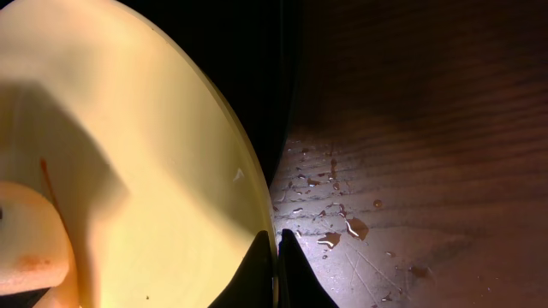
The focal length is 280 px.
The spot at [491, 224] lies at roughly 134 mm from the camera.
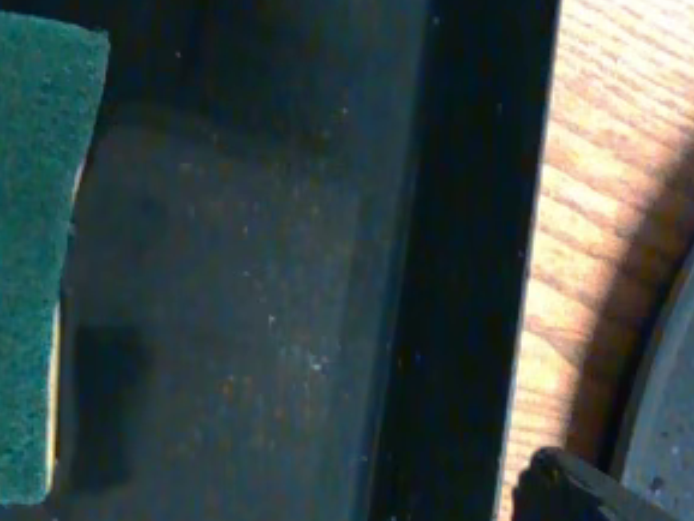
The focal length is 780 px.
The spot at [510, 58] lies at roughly 194 mm from the camera.
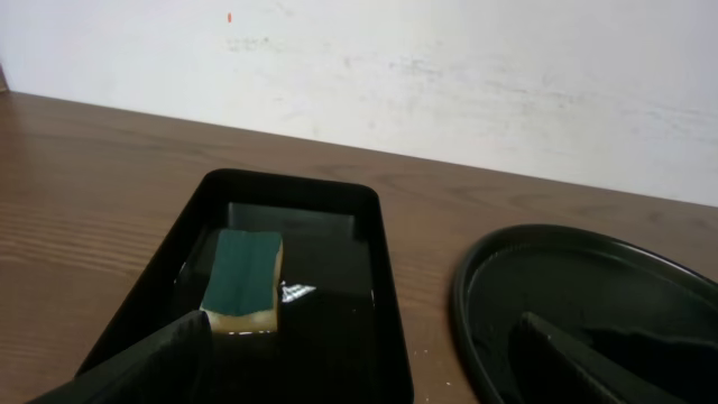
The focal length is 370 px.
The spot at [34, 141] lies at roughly 463 mm from the camera.
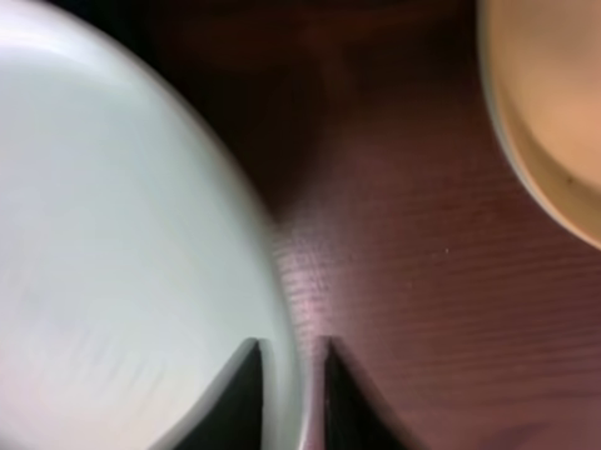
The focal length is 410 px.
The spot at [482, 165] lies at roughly 147 mm from the camera.
